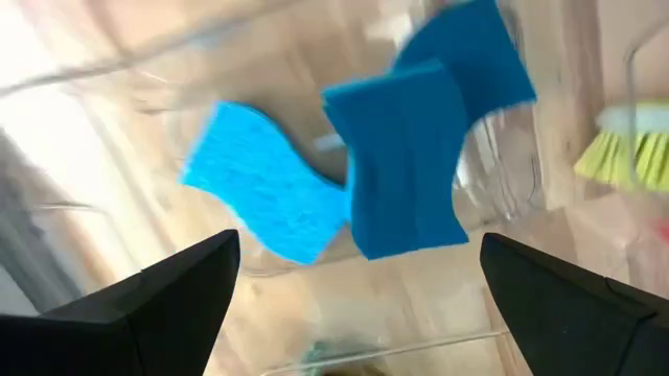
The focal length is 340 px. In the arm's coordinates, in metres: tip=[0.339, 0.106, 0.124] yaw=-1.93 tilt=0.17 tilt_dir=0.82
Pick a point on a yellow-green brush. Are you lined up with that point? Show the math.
Yellow-green brush: at (602, 165)
Where the gripper would land: (378, 185)
Offset right in the picture ~ 0.130 m
Offset up in the picture ~ 0.007 m
Picture right, in the arm's axes = (cos(yaw), sin(yaw)) = (cos(-1.93), sin(-1.93)) = (-0.352, -0.936)
Picture up, in the arm's axes = (-sin(yaw), cos(yaw)) = (0.936, -0.352)
Move = offset right * picture right + offset up * picture up = 0.130 * (-0.352, -0.936) + 0.007 * (0.936, -0.352) = (-0.039, -0.124) m
Goal = tip + move = (0.339, 0.106) + (-0.039, -0.124) = (0.300, -0.018) m
Length of the move = sqrt((-0.039)**2 + (-0.124)**2) = 0.130 m
Lined up (within 0.02 m)? 0.130 >= 0.02, so no
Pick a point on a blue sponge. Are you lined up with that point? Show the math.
Blue sponge: at (247, 167)
Where the gripper would land: (378, 185)
Offset right in the picture ~ -0.078 m
Offset up in the picture ~ 0.007 m
Picture right, in the arm's axes = (cos(yaw), sin(yaw)) = (cos(-1.93), sin(-1.93)) = (-0.352, -0.936)
Picture up, in the arm's axes = (-sin(yaw), cos(yaw)) = (0.936, -0.352)
Move = offset right * picture right + offset up * picture up = -0.078 * (-0.352, -0.936) + 0.007 * (0.936, -0.352) = (0.034, 0.071) m
Goal = tip + move = (0.339, 0.106) + (0.034, 0.071) = (0.373, 0.177) m
Length of the move = sqrt(0.034**2 + 0.071**2) = 0.079 m
Lined up (within 0.02 m)? 0.079 >= 0.02, so no
